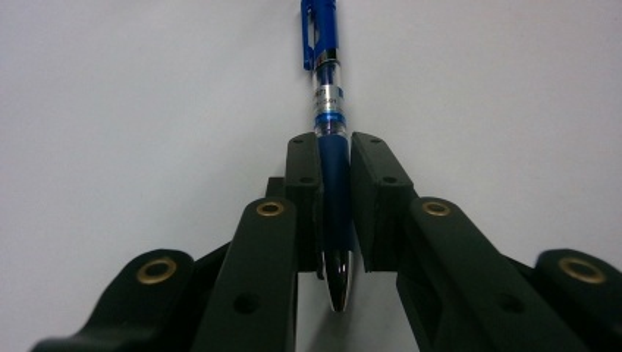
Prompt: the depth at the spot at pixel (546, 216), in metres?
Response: Maybe 0.101 metres.

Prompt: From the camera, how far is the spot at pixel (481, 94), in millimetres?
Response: I'd estimate 124 millimetres.

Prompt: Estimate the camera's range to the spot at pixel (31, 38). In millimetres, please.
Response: It's 159 millimetres away.

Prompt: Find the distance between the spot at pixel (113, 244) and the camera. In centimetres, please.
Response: The camera is 10.7 centimetres from the spot at pixel (113, 244).

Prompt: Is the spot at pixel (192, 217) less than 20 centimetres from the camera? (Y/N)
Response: Y

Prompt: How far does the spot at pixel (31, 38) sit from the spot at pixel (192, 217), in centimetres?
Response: Approximately 13.9 centimetres.

